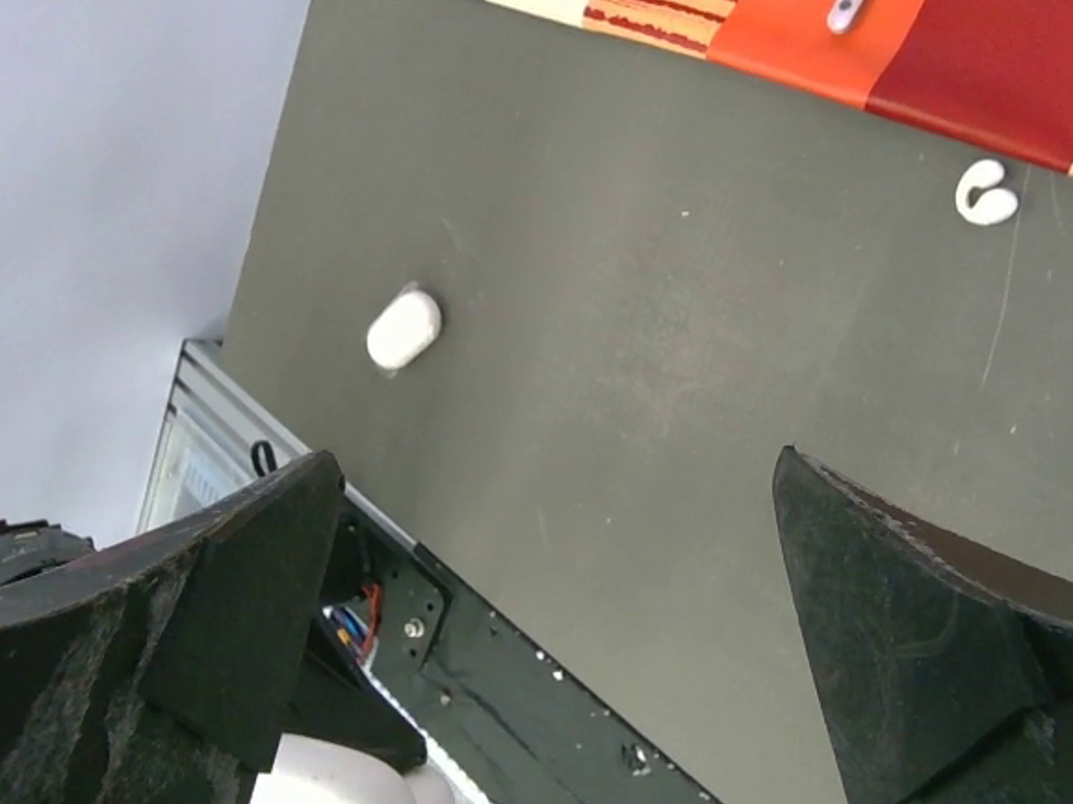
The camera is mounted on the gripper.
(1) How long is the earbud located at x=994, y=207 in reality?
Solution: 2.7 cm.
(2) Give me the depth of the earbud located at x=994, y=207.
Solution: 31.5 cm.
